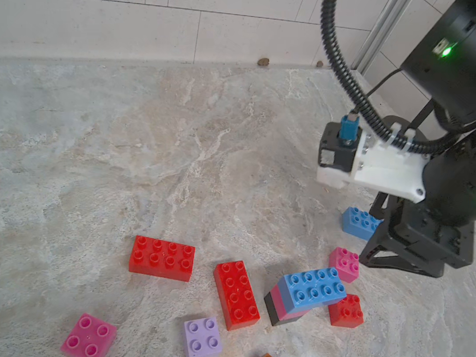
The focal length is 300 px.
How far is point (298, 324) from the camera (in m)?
0.33
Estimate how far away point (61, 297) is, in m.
0.27
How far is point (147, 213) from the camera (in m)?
0.34
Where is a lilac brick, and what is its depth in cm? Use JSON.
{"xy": [204, 345], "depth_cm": 26.8}
